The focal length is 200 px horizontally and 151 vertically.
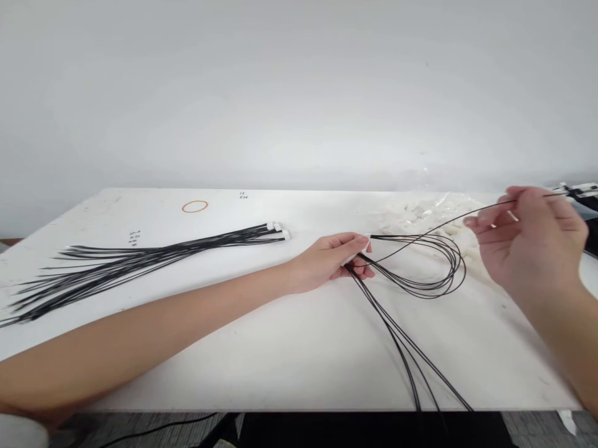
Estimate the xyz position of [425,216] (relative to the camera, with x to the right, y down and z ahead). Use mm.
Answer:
(228, -17, 323)

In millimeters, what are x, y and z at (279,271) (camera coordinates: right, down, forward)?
(-20, 69, 221)

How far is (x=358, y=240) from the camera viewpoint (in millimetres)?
233

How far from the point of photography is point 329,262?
220mm

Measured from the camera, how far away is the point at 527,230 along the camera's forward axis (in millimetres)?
133

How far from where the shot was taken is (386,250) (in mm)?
286

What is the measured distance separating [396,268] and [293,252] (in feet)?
0.507

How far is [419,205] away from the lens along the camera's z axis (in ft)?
1.121

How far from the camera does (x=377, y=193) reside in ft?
1.255

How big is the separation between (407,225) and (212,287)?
0.955ft

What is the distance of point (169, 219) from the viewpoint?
39.0 cm

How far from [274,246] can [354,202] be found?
18.5cm

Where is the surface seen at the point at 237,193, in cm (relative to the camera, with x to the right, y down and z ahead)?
(-12.4, -8.5, 43.3)

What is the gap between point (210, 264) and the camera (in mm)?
302

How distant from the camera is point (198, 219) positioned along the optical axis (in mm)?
386
